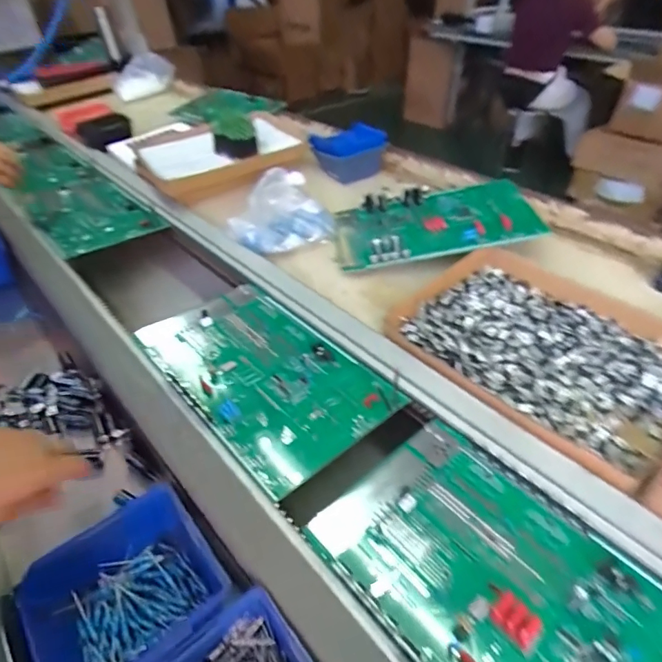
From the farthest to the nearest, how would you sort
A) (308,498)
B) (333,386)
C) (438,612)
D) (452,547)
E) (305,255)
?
(305,255), (333,386), (308,498), (452,547), (438,612)

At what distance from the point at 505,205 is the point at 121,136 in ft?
3.741

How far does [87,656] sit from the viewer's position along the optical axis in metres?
0.346

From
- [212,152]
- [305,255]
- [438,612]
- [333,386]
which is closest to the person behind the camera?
[438,612]

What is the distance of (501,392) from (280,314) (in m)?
0.308

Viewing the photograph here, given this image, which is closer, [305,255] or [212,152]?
[305,255]

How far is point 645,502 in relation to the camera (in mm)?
384

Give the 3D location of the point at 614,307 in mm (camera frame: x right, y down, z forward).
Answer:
(373, -31, 592)

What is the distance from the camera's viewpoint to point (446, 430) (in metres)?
0.470

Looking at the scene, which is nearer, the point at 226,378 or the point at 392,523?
the point at 392,523

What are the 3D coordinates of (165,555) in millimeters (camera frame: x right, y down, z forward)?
(-150, 204, 410)

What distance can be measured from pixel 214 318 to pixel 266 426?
0.691 feet

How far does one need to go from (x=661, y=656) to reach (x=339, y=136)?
97.7 cm

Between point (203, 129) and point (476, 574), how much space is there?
116.8 cm

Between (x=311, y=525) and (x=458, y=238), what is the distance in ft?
1.603

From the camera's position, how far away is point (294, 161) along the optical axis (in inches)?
38.47

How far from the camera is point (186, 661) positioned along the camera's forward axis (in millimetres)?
309

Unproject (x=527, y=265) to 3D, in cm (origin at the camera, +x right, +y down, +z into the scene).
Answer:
(28.7, -9.6, 65.8)

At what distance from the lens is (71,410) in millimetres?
546

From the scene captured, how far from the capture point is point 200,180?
92.8 cm

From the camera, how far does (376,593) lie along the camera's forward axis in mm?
347

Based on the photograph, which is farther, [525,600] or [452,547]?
[452,547]

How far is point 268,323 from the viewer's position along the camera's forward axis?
61.7 centimetres
